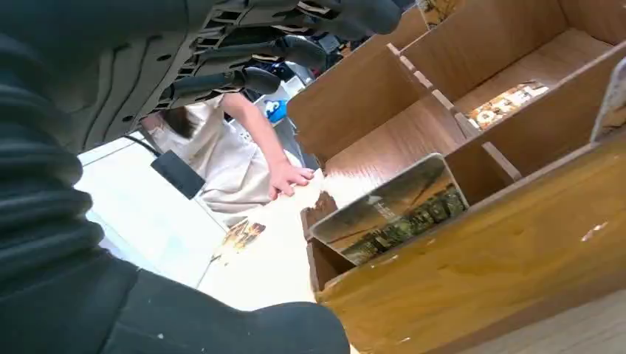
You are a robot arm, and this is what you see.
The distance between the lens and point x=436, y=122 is 9 inches.
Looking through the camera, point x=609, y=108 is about 4 inches away.
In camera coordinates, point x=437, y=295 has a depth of 5 inches.
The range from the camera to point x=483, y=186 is 6 inches.
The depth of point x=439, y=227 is 5 inches.
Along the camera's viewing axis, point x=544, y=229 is 5 inches out.
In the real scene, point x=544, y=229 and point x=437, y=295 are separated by 2 inches, point to point.
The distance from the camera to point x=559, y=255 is 5 inches.
